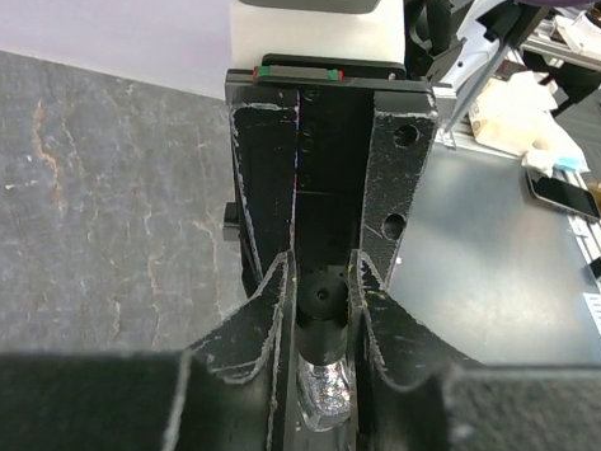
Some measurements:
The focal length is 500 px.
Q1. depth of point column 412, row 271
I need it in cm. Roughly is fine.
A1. 67 cm

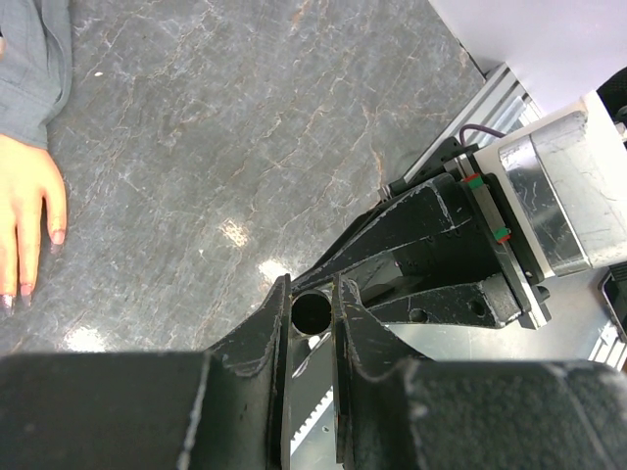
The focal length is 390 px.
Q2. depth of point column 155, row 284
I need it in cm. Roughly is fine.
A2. 44 cm

